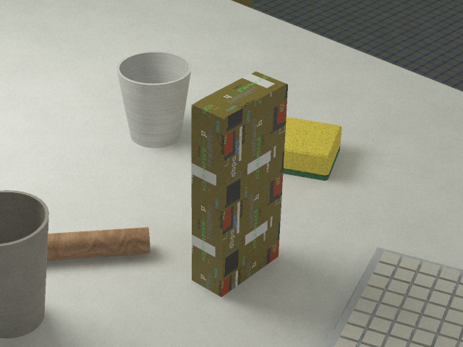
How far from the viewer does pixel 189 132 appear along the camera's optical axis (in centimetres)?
117.9

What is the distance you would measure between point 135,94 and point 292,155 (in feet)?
0.596

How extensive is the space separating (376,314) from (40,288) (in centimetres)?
29.0

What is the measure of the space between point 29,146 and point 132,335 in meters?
0.342

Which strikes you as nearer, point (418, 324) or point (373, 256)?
point (418, 324)

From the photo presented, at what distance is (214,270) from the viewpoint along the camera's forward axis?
36.24 inches

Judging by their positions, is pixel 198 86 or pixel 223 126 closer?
pixel 223 126

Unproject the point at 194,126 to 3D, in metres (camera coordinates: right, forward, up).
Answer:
(-0.031, 0.859, 0.039)

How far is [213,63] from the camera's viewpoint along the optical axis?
4.360ft

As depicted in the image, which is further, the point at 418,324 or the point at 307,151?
the point at 307,151

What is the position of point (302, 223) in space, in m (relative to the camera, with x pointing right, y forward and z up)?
(0.071, 1.031, -0.051)

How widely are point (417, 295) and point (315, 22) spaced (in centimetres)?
276.6

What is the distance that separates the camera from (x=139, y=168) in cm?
111.3

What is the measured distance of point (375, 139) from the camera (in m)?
1.175

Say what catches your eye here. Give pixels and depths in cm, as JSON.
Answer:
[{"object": "cup", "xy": [154, 102], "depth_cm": 110.7}]

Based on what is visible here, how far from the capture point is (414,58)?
11.066ft

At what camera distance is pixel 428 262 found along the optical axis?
3.143 feet

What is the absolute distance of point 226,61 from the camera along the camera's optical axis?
1.337 metres
